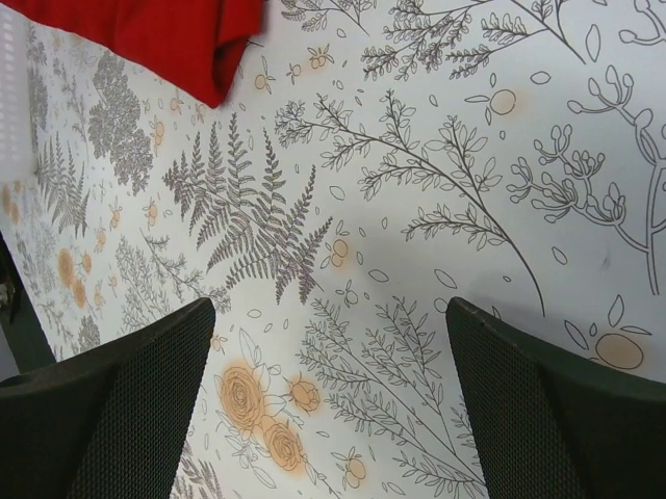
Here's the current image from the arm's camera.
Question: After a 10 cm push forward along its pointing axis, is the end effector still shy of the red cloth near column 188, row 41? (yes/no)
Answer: yes

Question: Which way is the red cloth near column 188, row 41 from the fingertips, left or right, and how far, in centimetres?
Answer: left 8.4

